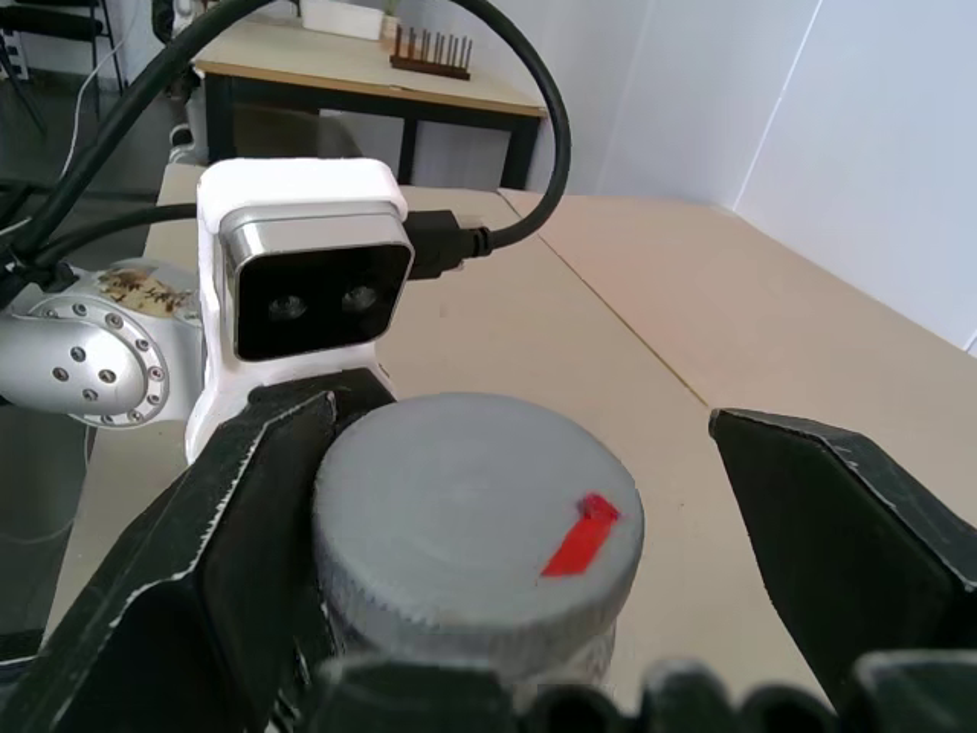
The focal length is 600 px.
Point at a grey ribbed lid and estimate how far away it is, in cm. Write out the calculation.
Location: (449, 495)
Endpoints: (315, 503), (639, 559)
Apparent size = √((639 − 315)² + (559 − 503)²) = 329 px
True size ≈ 4.5 cm
Distance = focal length × true size ÷ apparent size = 600 × 4.5 ÷ 329 = 8.2 cm
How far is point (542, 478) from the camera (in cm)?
8.4
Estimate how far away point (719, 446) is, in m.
0.098
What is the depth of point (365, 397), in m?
0.164
